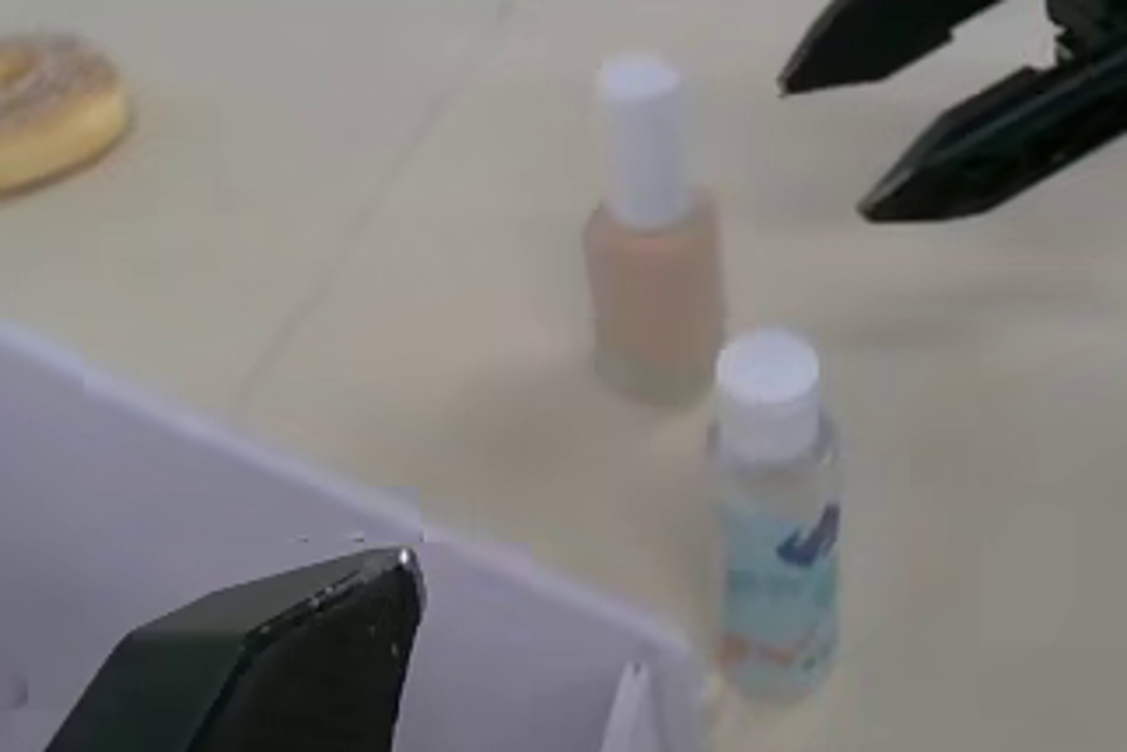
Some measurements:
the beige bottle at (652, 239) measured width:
38 mm.
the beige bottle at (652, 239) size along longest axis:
109 mm.
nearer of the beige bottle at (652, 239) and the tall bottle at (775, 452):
The tall bottle.
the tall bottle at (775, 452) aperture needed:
27 mm.
